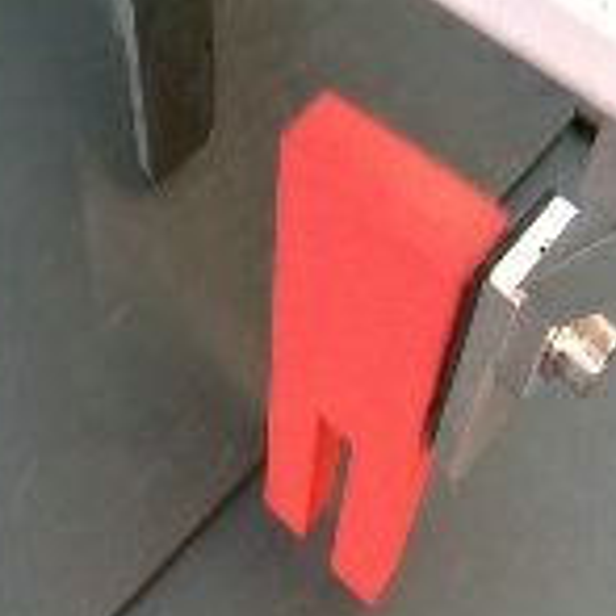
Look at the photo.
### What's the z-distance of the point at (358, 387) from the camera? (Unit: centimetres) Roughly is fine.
14 centimetres.

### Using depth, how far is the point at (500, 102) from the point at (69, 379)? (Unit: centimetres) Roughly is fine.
18 centimetres.

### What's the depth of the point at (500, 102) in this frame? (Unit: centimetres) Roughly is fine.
26 centimetres.

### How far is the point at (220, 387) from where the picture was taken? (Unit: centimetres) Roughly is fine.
19 centimetres.

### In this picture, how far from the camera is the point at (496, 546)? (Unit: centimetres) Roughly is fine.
20 centimetres.

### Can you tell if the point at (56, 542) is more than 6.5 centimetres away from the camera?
Yes.

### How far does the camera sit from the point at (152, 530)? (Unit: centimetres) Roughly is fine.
17 centimetres.

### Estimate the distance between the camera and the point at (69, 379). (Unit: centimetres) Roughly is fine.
16 centimetres.

